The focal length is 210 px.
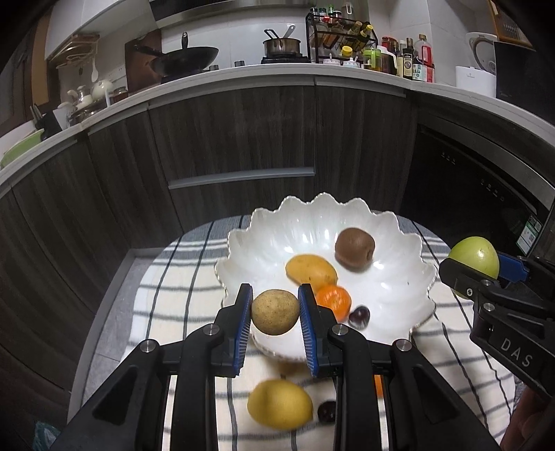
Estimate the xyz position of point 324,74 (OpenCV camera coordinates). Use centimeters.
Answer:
(16.3, -51.9, 53.7)

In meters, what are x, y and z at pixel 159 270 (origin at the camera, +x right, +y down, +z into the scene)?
(-0.207, 0.066, 0.344)

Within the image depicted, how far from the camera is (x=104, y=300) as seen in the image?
0.753 m

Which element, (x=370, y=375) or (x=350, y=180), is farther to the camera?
(x=350, y=180)

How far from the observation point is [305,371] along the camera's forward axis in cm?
20.9

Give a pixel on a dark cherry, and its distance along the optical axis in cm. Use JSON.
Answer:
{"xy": [327, 412], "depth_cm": 15.0}

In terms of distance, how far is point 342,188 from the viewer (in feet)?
2.717

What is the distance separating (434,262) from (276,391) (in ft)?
1.128

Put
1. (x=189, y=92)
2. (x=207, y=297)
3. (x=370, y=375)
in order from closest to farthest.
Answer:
(x=370, y=375) < (x=207, y=297) < (x=189, y=92)

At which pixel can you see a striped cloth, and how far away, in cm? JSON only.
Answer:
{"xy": [194, 278], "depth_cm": 33.0}

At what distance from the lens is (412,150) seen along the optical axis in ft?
2.232

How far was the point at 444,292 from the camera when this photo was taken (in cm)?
26.0

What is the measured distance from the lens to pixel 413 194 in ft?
2.416

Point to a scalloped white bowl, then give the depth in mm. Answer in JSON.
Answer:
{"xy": [399, 278], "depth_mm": 272}

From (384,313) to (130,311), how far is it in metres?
1.032

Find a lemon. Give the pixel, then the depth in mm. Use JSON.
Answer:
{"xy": [279, 404], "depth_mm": 142}

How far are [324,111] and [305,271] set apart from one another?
0.608 meters

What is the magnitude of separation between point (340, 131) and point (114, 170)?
3.088ft

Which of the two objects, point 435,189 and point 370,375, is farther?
point 435,189

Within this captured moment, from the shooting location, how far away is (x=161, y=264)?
1.170 ft

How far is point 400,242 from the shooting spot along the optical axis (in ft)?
0.953
